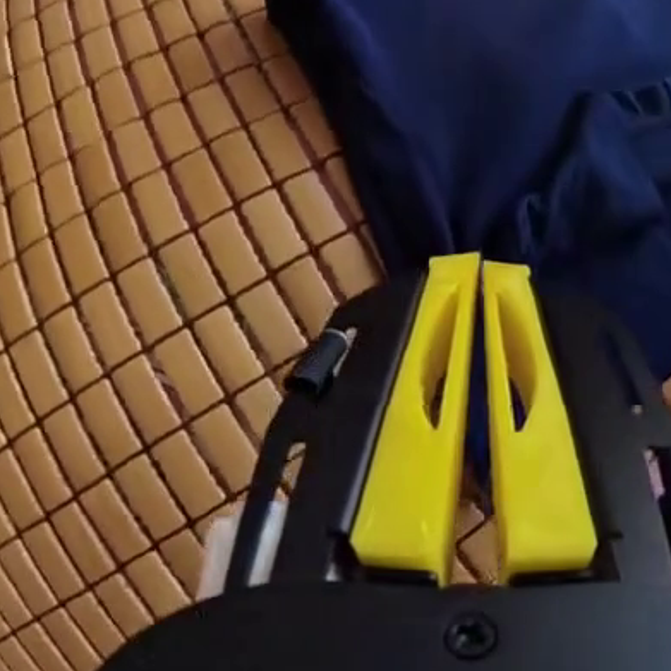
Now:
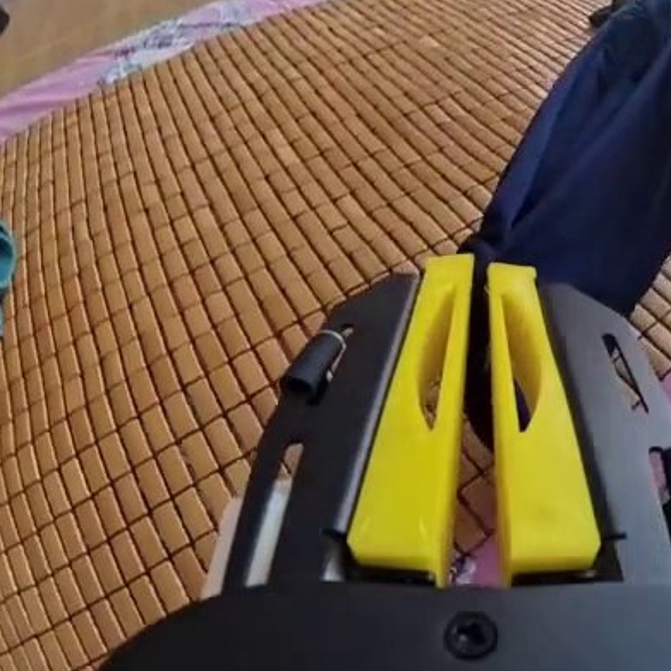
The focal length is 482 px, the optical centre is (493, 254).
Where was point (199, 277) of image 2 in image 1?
[178, 57]
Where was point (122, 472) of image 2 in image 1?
[54, 404]
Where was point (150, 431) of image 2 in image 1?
[95, 329]
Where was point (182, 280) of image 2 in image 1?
[149, 62]
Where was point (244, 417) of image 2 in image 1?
[265, 306]
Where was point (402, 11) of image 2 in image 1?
out of view
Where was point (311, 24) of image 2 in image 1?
out of view
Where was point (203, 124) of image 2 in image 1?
out of view
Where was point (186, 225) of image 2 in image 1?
out of view
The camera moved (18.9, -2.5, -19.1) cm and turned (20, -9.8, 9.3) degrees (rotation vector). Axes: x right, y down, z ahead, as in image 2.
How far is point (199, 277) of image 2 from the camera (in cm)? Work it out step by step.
Match in image 1: (178, 57)
Lens distortion: too large to triangulate
Depth by eye ≈ 56.9 cm
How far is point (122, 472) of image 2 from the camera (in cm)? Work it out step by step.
Match in image 1: (54, 404)
Lens distortion: too large to triangulate
Depth by eye ≈ 40.5 cm
